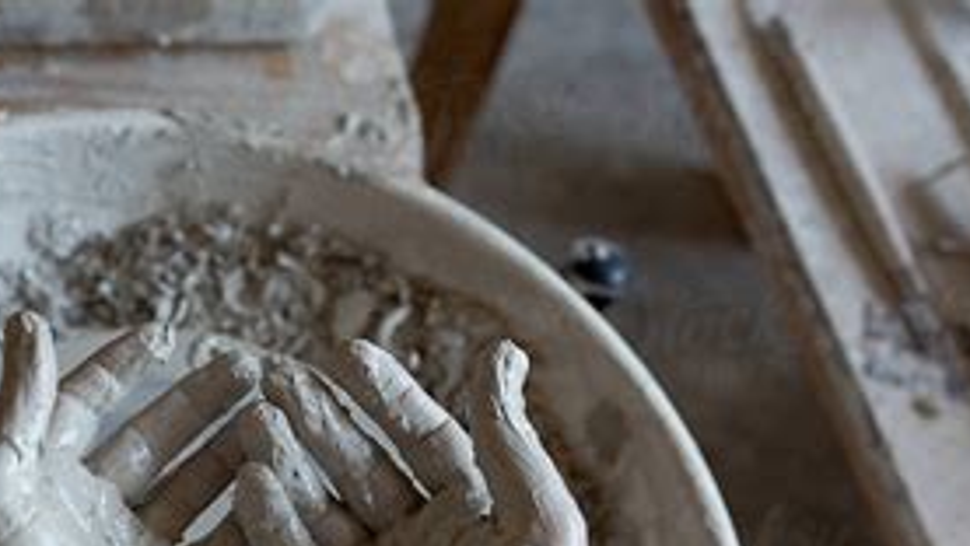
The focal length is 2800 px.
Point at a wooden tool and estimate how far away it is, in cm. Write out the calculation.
Position in the image: (859, 190)
Opposite edges: (772, 15), (954, 365)
Apparent span = √((954 - 772)² + (365 - 15)²) = 394 px
Real span ≈ 19.1 cm
Distance = focal length × real span / apparent span = 2800 × 19.1 / 394 = 135.7 cm
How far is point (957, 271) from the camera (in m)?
1.367
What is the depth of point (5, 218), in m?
1.165
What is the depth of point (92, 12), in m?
1.212
